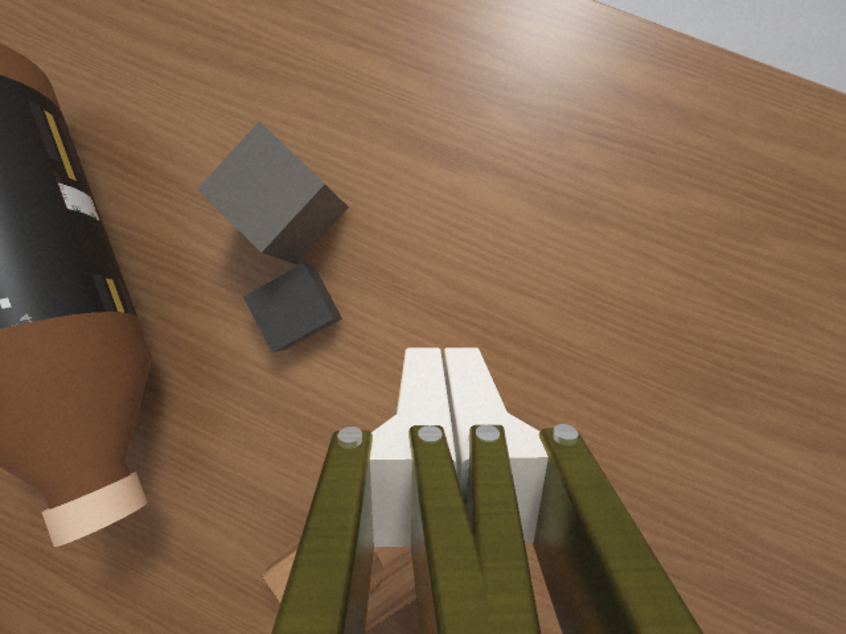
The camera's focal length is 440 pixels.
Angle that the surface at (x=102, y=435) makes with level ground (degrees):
72 degrees
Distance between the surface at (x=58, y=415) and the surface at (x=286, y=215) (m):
0.102 metres
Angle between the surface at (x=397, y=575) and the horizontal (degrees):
0 degrees
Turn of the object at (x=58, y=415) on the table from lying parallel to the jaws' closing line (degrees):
69 degrees
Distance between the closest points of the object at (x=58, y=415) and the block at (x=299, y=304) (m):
0.043 metres
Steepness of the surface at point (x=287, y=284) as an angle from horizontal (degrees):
0 degrees
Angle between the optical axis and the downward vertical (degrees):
5 degrees
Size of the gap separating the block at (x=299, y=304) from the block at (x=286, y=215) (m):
0.005 metres
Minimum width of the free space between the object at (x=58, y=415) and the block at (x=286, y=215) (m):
0.048 metres
